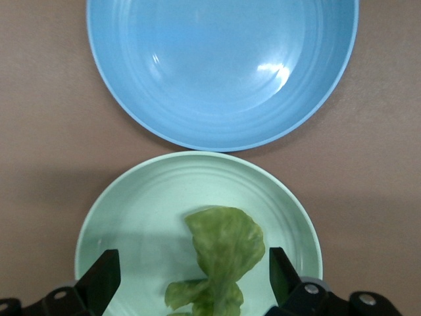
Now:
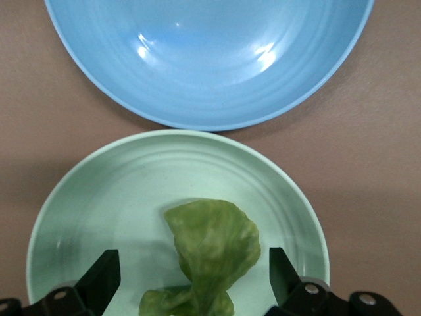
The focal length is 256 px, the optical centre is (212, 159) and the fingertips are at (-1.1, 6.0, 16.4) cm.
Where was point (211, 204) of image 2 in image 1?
[223, 210]
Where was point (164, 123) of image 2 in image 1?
[185, 145]
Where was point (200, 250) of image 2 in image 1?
[215, 248]
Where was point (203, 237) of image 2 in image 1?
[217, 237]
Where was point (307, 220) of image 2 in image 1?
[304, 224]
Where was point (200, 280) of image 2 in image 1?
[215, 273]
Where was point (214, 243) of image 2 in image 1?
[226, 243]
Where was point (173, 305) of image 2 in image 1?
[195, 292]
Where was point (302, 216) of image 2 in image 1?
[300, 221]
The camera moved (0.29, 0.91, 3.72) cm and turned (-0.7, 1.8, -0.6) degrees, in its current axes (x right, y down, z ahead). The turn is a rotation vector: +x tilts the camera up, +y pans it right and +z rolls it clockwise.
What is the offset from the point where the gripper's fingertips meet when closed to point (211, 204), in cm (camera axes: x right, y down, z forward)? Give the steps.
Match in image 1: (223, 210)
Lens distortion: small
Corrected for the turn = (223, 210) rotated by (0.7, -1.8, 0.6) degrees = (214, 207)
Shift in x = 214 - 211 = 3 px, too small to triangulate
Estimated depth ≈ 16.3 cm
Right of the camera = (x - centre x) · depth / focal length = (211 - 212) · 16.3 / 256 = -0.1 cm
Down from the camera = (y - centre y) · depth / focal length = (204 - 159) · 16.3 / 256 = 2.9 cm
Offset = (right, down, depth) - fingertips = (-0.1, 2.9, 16.3) - (-1.1, 6.0, 16.4) = (1.0, -3.1, -0.1) cm
Between the fingers? no
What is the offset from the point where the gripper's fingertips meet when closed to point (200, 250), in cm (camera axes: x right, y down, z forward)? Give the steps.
Match in image 1: (215, 248)
Lens distortion: small
Corrected for the turn = (215, 248) rotated by (0.7, -1.8, 0.6) degrees = (206, 245)
Shift in x = 206 - 200 = 6 px, too small to triangulate
Estimated depth ≈ 14.8 cm
Right of the camera = (x - centre x) · depth / focal length = (200 - 212) · 14.8 / 256 = -0.7 cm
Down from the camera = (y - centre y) · depth / focal length = (250 - 159) · 14.8 / 256 = 5.3 cm
Offset = (right, down, depth) - fingertips = (-0.7, 5.3, 14.8) - (-1.1, 6.0, 16.4) = (0.4, -0.7, -1.6) cm
Between the fingers? yes
